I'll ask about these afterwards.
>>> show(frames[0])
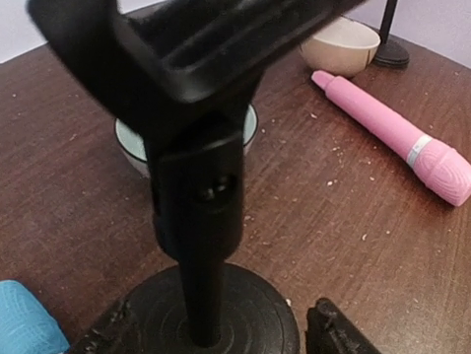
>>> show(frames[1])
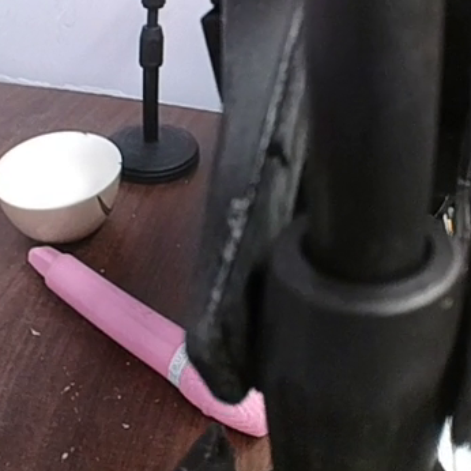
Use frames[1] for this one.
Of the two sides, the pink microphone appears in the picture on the left.
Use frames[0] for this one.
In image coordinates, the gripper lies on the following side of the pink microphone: left.
